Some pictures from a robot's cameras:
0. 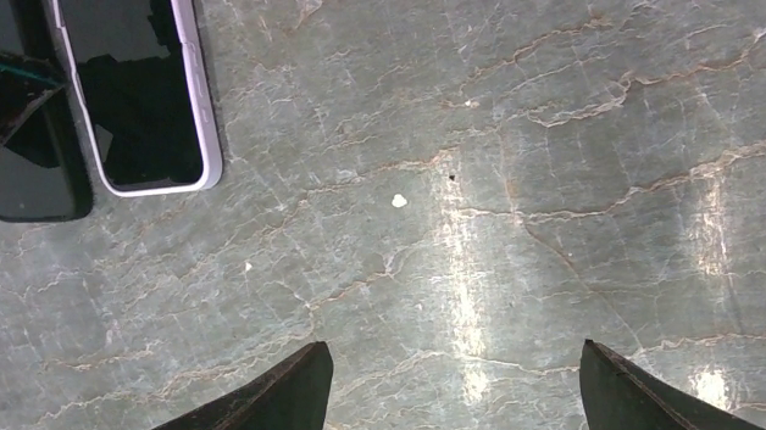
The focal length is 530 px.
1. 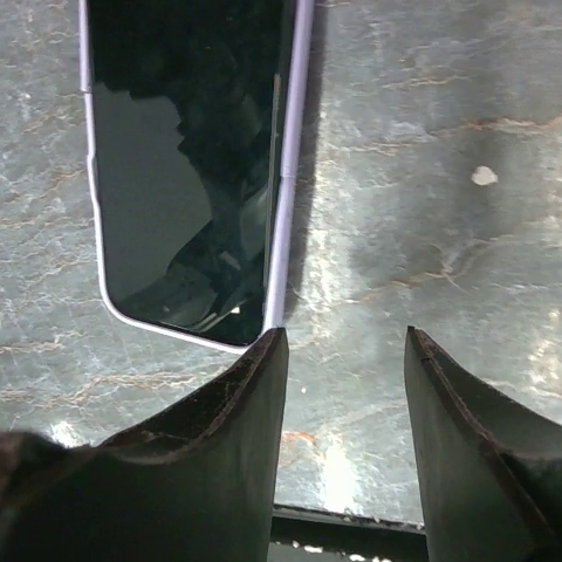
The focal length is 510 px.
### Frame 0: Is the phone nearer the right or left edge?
left

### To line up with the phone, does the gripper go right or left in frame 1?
left

